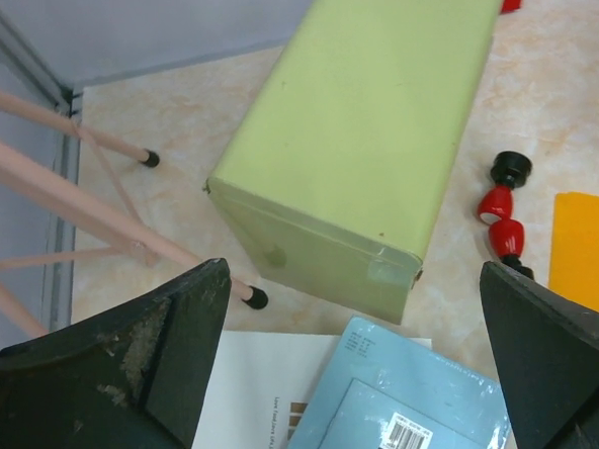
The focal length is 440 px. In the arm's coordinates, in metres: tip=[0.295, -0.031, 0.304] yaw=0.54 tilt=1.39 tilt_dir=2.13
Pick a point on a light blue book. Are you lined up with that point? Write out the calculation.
Light blue book: at (402, 406)
Where the gripper would land if lowered vertically: (367, 384)
Offset right in the picture ≈ 0.027 m
Offset up in the picture ≈ -0.015 m
Picture right, in the arm's axes = (cos(yaw), sin(yaw)) = (cos(0.54), sin(0.54)) = (0.858, 0.514)
Picture up, in the arm's axes = (-sin(yaw), cos(yaw)) = (-0.514, 0.858)
Move = offset right * picture right + offset up * picture up = 0.027 * (0.858, 0.514) + (-0.015) * (-0.514, 0.858) = (0.031, 0.001) m
New position = tip + move = (0.295, -0.031) + (0.031, 0.001) = (0.326, -0.030) m
Length of the move = sqrt(0.031^2 + 0.001^2) = 0.031 m
Lined up (within 0.02 m)? 0.031 >= 0.02, so no
